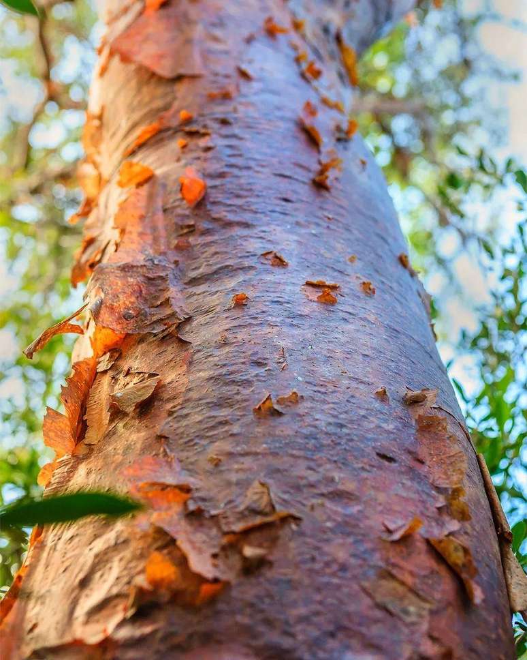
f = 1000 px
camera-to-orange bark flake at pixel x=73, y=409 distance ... 82 cm
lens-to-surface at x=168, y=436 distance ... 73 cm
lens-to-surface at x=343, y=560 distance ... 64 cm
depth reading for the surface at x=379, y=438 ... 72 cm
